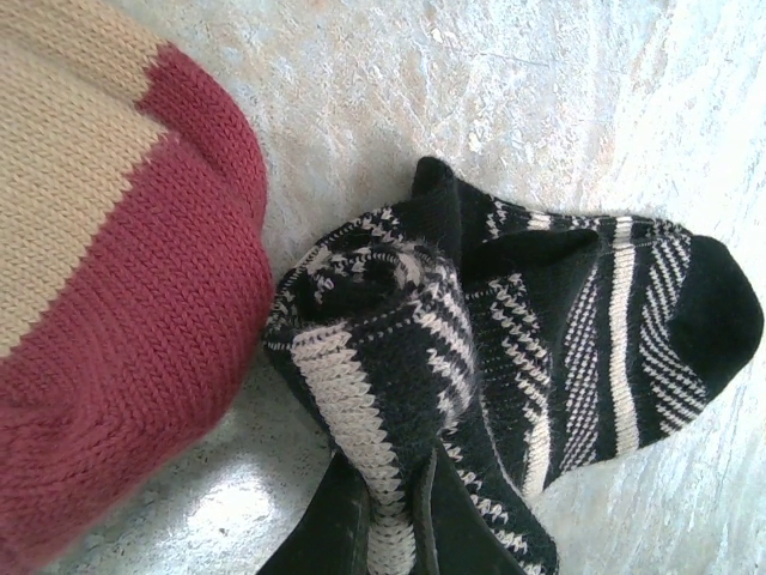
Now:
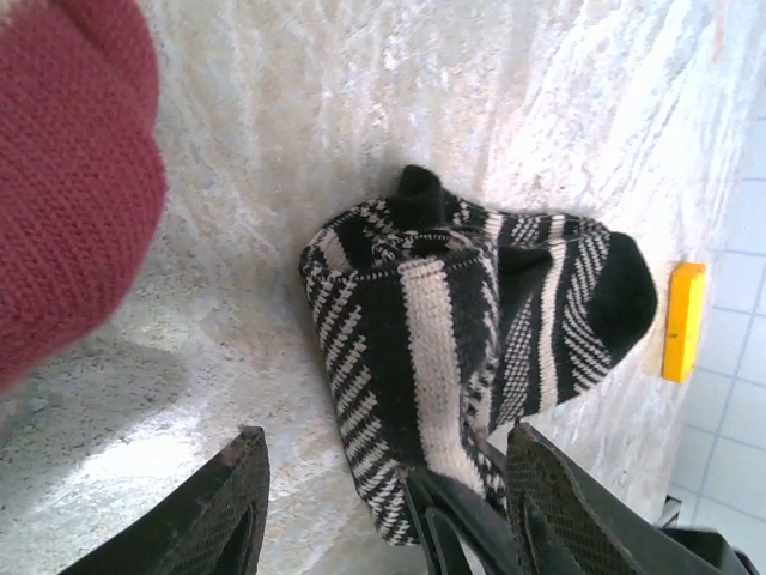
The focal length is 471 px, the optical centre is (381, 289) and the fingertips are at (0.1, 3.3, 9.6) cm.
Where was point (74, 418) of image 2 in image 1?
[180, 510]
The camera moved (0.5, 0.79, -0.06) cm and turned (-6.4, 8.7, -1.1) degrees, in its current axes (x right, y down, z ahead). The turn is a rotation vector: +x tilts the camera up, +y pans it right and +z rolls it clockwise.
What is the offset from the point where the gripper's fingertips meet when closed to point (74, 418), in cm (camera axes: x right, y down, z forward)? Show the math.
Same point in image 1: (180, 510)
Lens distortion: small
Corrected for the turn = (180, 510) rotated by (6.4, -8.7, 1.1) degrees = (97, 459)
Shift in y = 459 - 418 = 41 px
Pixels from centre = 459 - 289 = 170 px
Depth = (focal length × move down - pixels from centre × move ahead) / shift = (471 × 0.79 - 170 × (-0.06)) / 41 = (372.09 - (-10.2)) / 41 = 382.29 / 41 = 9.3 cm
Right of the camera = (x - centre x) × depth / focal length = (74 - 381) × 9.3 / 471 = -6.1 cm
Down from the camera = (y - centre y) × depth / focal length = (418 - 289) × 9.3 / 471 = 2.5 cm
From the fingertips = (right, down, depth) - fingertips = (-6.1, 2.5, 9.3) - (0.1, 3.3, 9.6) = (-6.2, -0.8, -0.3) cm
Between the fingers? no
